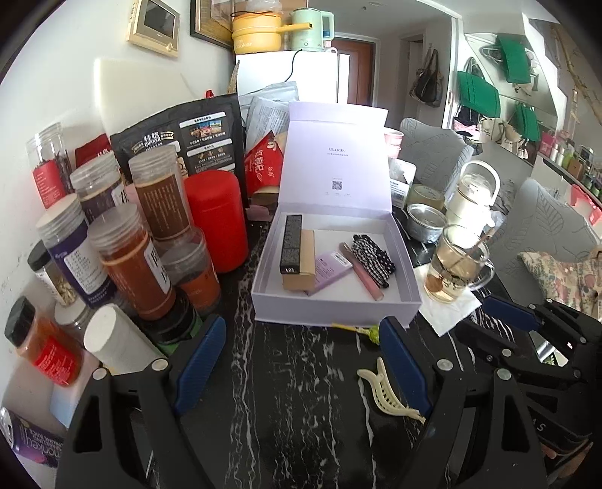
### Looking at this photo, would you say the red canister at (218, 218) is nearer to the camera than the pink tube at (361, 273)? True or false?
True

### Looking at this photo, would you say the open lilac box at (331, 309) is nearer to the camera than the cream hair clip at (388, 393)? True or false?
False

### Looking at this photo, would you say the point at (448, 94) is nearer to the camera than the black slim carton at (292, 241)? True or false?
False

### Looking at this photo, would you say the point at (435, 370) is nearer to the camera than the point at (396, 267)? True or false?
True

